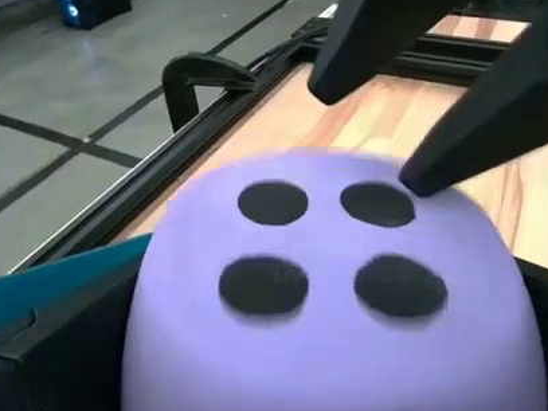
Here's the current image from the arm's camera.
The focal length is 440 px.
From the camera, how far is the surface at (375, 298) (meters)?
0.077 meters.

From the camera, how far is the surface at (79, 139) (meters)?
2.091 meters.

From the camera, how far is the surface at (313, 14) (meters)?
2.964 meters.

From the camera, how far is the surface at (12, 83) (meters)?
2.629 meters.

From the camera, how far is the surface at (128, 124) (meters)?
2.153 meters.

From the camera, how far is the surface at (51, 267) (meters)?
0.204 meters.

